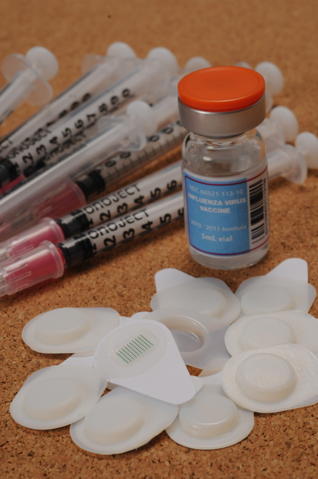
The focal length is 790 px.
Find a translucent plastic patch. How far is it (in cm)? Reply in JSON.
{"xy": [122, 422], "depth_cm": 16.2}
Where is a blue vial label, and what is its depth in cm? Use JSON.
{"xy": [226, 214], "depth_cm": 19.0}
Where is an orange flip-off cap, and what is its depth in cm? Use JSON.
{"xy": [222, 88], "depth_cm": 17.9}
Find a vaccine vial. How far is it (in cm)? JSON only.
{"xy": [224, 167], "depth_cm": 18.9}
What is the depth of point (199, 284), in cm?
19.9
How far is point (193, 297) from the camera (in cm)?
19.2
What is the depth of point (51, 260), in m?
0.202
